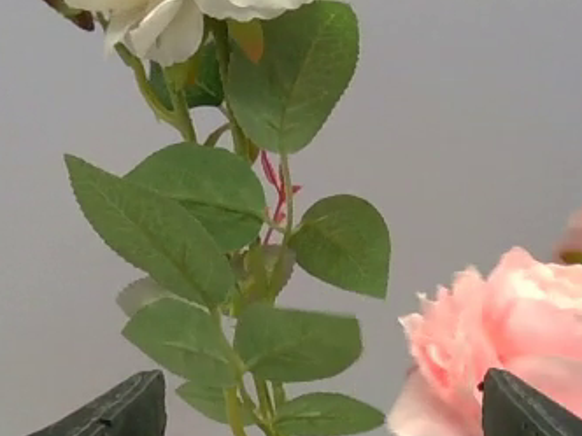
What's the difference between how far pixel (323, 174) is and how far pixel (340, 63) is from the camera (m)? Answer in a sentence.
Along the optical axis, pixel (323, 174) lies beyond pixel (340, 63) by 0.272 meters.
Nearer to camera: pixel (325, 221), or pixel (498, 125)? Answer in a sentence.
The nearer to the camera, of pixel (325, 221) and pixel (498, 125), is pixel (325, 221).
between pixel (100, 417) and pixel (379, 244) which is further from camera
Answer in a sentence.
In this photo, of pixel (100, 417) and pixel (379, 244), the more distant one is pixel (379, 244).
